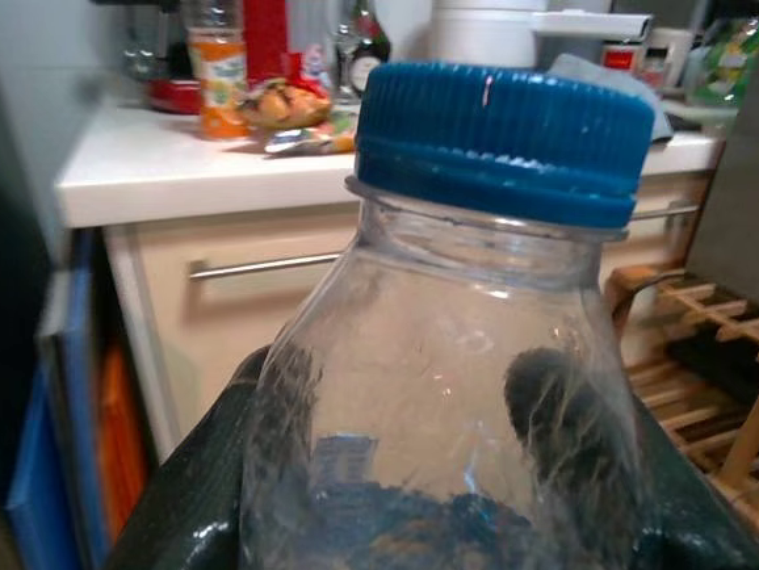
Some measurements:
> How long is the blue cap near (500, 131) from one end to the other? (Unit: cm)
~3.5 cm.
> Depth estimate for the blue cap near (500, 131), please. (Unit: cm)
~5.9 cm.
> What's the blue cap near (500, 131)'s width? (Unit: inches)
~0.6 in.
